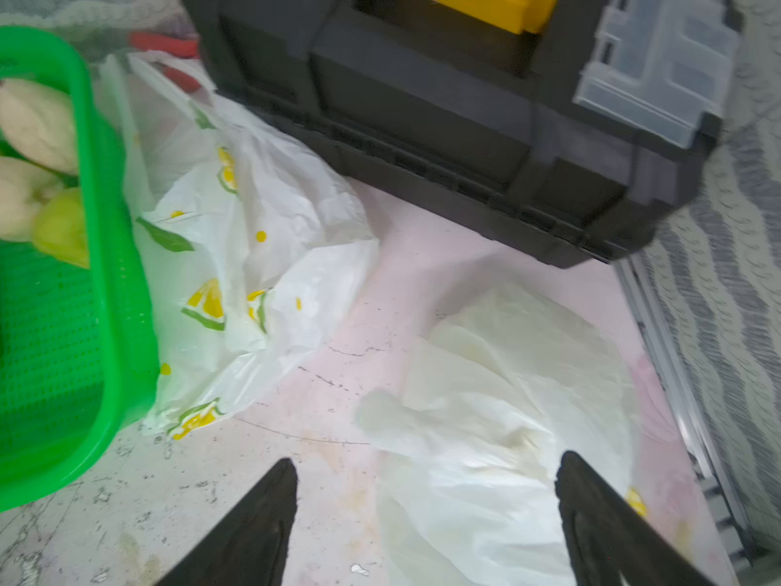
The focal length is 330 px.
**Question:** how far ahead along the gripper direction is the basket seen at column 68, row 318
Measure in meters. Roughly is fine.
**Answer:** 0.22 m.

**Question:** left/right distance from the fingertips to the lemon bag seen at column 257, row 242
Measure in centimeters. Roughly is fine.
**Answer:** Left: 16 cm.

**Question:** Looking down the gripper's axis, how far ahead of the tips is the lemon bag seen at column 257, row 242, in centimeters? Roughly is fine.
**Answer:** 24 cm.

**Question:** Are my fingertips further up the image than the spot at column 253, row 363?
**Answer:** No.

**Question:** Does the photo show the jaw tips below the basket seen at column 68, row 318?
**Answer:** Yes.

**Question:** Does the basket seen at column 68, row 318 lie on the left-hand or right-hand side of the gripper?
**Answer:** Left.

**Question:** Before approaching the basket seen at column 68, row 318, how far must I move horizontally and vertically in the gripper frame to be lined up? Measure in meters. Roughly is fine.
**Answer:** Left: 0.36 m / down: 0.09 m.

